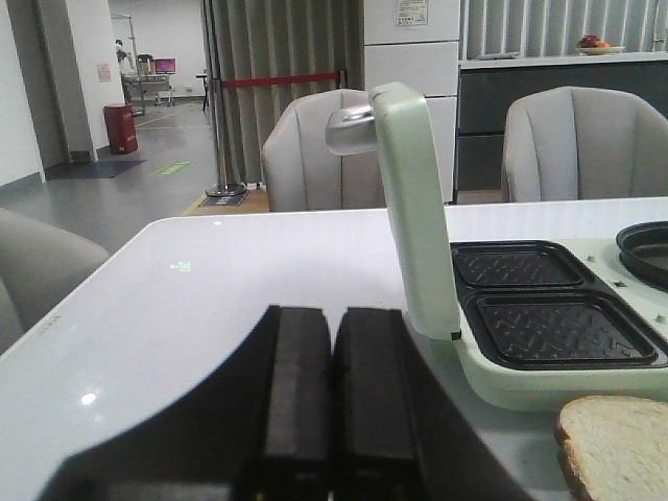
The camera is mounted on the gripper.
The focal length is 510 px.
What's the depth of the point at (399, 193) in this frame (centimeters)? The depth is 31.9 cm.
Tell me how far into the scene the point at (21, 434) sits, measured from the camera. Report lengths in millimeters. 406 mm from the camera.
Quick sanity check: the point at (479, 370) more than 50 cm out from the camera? no
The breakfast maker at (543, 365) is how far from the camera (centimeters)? Estimated at 36.2 cm.
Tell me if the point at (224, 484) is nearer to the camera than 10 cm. yes
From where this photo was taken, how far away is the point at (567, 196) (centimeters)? Somewhere near 137.0 cm.
